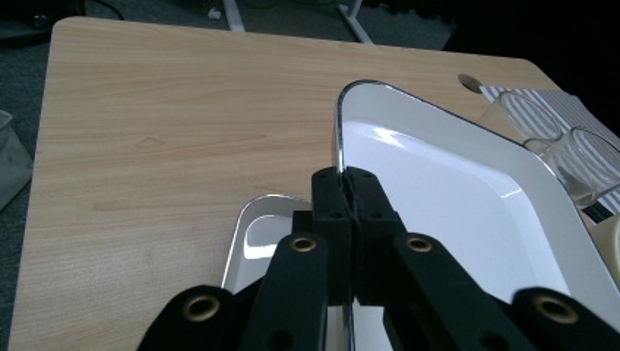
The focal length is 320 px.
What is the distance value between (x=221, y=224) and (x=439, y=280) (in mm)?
207

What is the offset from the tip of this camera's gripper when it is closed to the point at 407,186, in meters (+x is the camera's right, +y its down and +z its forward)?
(0.045, -0.002, 0.066)

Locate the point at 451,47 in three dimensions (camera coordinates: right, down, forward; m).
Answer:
(0.643, -0.588, 1.444)

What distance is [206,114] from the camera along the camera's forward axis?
0.30m

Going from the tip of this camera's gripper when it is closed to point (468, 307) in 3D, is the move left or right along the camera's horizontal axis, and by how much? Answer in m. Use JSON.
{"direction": "right", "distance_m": 0.017}

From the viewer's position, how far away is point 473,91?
19.66 inches

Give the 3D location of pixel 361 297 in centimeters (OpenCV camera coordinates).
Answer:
(1.3, 3.1, 8.1)

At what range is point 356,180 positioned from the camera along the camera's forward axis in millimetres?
103

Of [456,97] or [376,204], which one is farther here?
[456,97]

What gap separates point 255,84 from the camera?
1.156 feet

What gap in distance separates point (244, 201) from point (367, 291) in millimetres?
195

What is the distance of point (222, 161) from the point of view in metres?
0.28

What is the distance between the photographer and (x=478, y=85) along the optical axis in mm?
518

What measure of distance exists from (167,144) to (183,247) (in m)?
0.10

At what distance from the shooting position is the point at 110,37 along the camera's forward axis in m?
0.33

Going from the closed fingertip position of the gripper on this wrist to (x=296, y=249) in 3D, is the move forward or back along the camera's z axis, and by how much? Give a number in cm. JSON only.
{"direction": "back", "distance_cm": 4.2}

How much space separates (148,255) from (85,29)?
0.848 ft

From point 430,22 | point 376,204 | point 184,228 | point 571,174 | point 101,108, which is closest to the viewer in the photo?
point 376,204

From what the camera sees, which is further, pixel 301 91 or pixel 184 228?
pixel 301 91

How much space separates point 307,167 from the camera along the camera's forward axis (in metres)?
0.30

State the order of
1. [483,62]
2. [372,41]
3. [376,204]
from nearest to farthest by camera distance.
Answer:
[376,204], [483,62], [372,41]

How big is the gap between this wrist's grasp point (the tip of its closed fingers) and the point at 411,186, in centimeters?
8.2

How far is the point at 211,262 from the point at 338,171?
150 mm

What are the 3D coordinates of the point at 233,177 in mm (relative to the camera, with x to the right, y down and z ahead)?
(-66, 1, 272)

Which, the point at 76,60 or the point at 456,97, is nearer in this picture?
the point at 76,60

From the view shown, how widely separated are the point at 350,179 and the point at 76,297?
18.8 cm

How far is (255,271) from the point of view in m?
0.23
